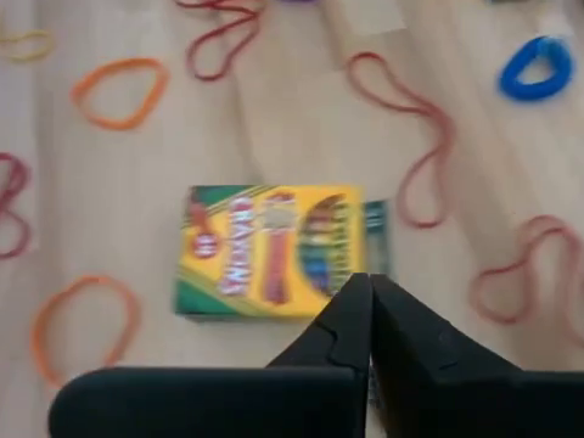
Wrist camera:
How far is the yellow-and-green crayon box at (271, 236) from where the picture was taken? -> The range from the camera to the yellow-and-green crayon box at (271, 236) is 210 mm.
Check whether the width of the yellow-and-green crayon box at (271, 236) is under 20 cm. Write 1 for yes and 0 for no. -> 1
